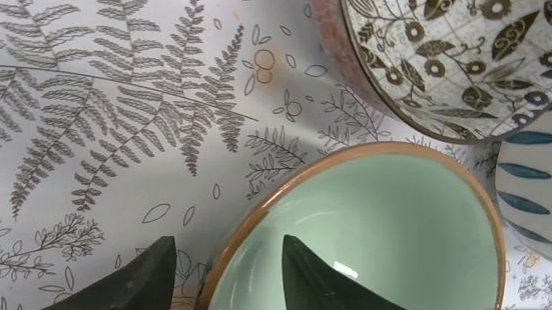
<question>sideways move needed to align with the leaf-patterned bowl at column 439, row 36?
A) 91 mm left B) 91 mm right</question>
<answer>B</answer>
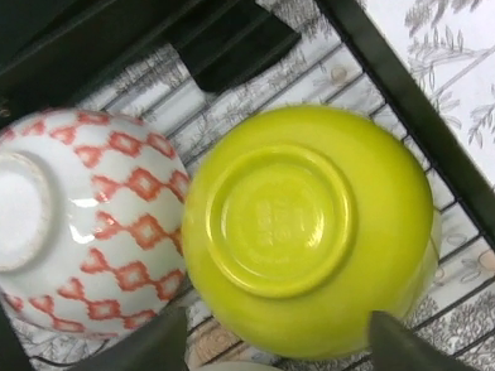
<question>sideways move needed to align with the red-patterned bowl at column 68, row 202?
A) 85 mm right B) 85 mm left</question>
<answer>B</answer>
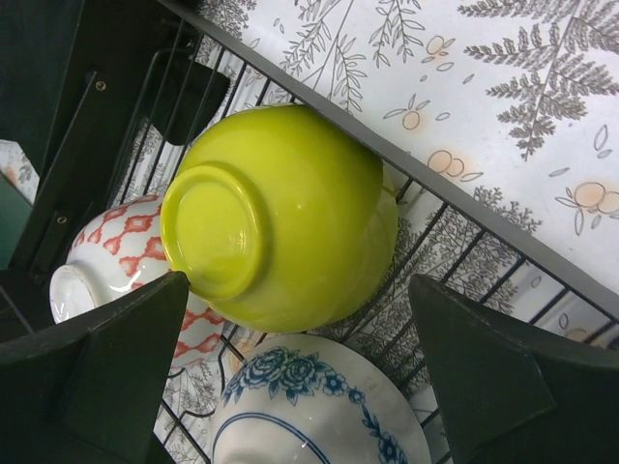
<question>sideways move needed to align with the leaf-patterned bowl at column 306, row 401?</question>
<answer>3 mm right</answer>
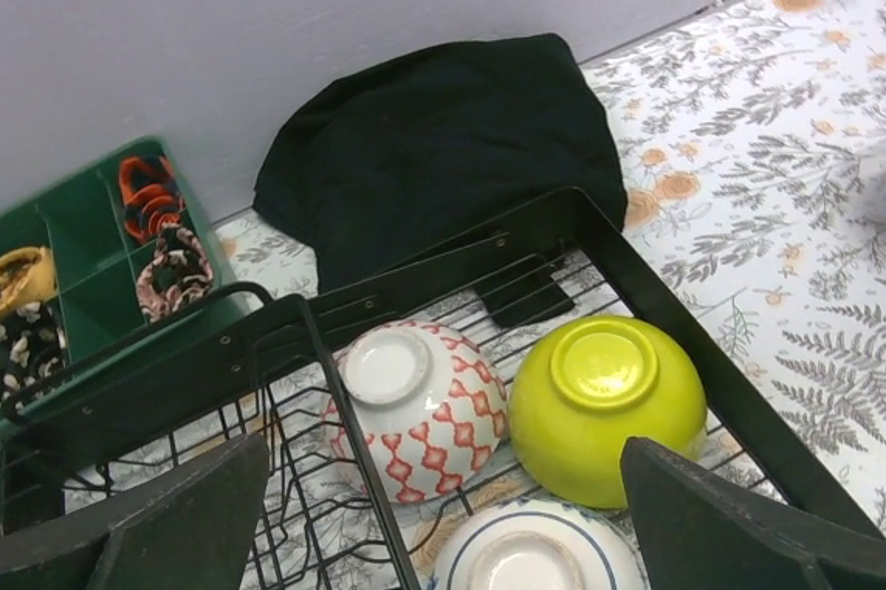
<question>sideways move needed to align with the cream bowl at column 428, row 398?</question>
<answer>11 mm left</answer>
